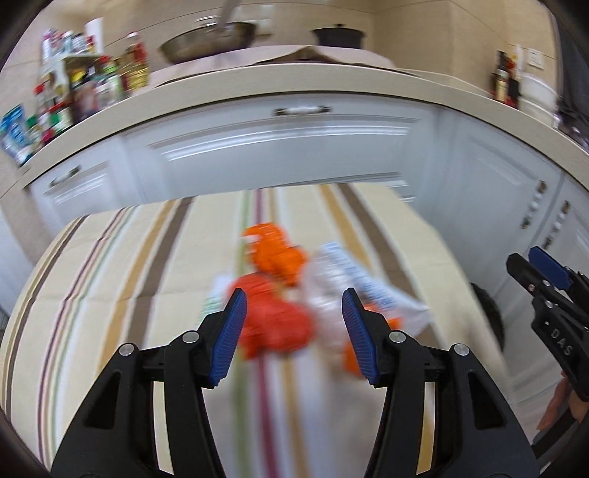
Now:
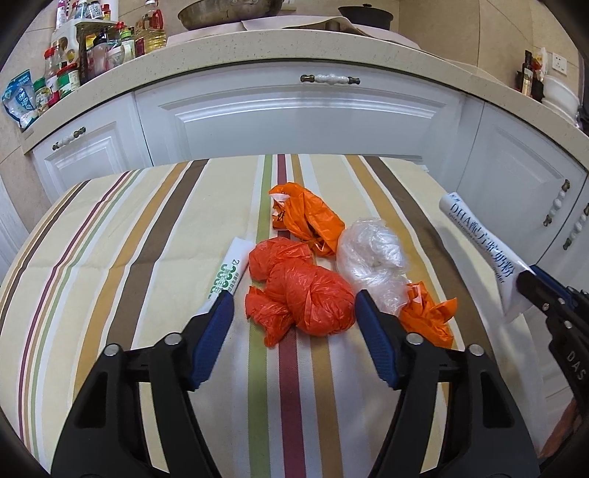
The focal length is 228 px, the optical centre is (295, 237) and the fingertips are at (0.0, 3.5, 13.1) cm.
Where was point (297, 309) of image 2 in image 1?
[266, 333]
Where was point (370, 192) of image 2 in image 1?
[338, 221]
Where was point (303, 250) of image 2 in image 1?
[271, 285]
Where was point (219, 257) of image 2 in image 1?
[206, 291]
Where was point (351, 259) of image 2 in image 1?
[311, 289]
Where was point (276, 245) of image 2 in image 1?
[250, 281]
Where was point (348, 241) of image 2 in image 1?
[309, 274]
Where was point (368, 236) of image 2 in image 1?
[324, 269]
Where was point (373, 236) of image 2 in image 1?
[328, 269]
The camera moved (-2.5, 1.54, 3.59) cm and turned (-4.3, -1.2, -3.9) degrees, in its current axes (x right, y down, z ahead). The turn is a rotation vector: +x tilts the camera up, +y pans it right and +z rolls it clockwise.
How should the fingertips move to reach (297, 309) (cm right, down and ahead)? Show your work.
In image 1: (266, 333)
Lens distortion: too large to triangulate
Estimated depth ≈ 12.1 cm
Right of the camera ≈ 0.1 cm
Down from the camera ≈ 4.0 cm
Offset = (right, down, depth) - fingertips = (0.1, 4.0, 12.1) - (0.0, 3.5, 13.1) = (0.1, 0.5, -1.0) cm
If I closed now, would that point be between the fingertips? yes
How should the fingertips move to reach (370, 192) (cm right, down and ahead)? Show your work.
In image 1: (338, 221)
Lens distortion: too large to triangulate
Estimated depth ≈ 26.7 cm
Right of the camera ≈ 9.3 cm
Down from the camera ≈ -5.5 cm
Offset = (right, down, depth) - fingertips = (9.3, -5.5, 26.7) - (0.0, 3.5, 13.1) = (9.3, -9.0, 13.6) cm
If I closed now, would that point be between the fingertips? no
